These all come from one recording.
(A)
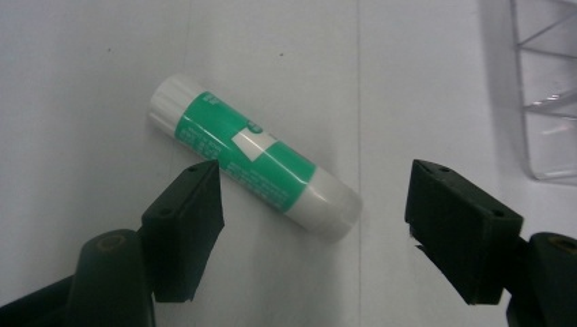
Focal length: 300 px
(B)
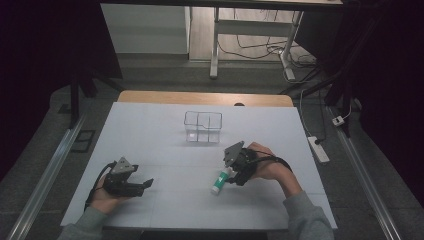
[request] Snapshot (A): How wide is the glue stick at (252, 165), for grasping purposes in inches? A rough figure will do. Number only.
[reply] 1
